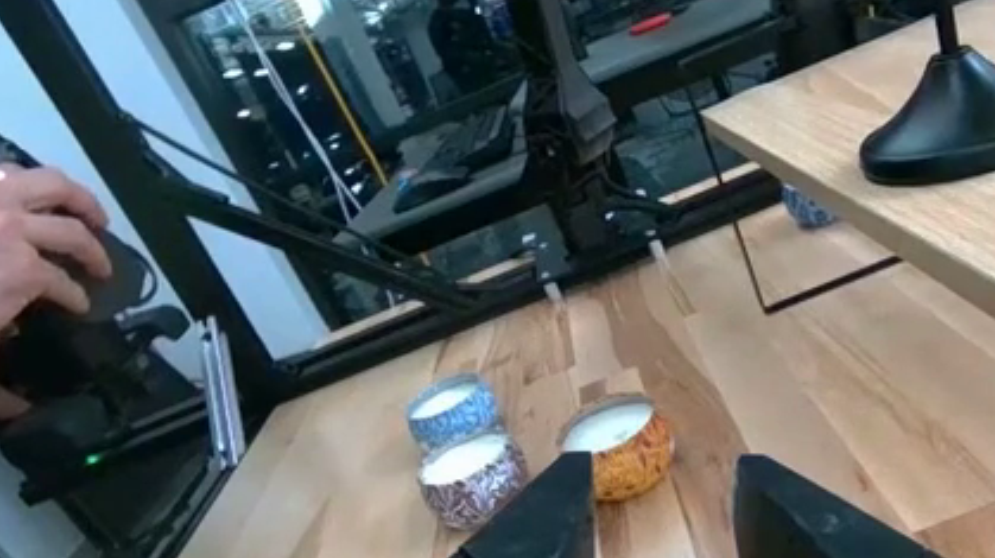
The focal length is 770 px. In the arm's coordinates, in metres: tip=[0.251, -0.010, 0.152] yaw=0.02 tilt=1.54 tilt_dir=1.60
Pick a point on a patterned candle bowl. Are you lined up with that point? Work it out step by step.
Patterned candle bowl: at (618, 430)
Spot straight below the gripper: below the image
Error right in the image ≈ -0.054 m
Error up in the image ≈ 0.270 m
Image right, in the arm's axes = (cos(yaw), sin(yaw)) = (cos(0.02), sin(0.02)) = (1.000, 0.020)
Image up, in the arm's axes = (-sin(yaw), cos(yaw)) = (-0.020, 1.000)
Move = error right * image right + error up * image up = -0.054 * (1.000, 0.020) + 0.270 * (-0.020, 1.000) = (-0.059, 0.269) m
Goal = tip + move = (0.251, -0.010) + (-0.059, 0.269) = (0.192, 0.259) m
Length of the move = sqrt((-0.059)^2 + 0.269^2) = 0.275 m
Lined up (within 0.02 m)? 0.275 >= 0.02, so no
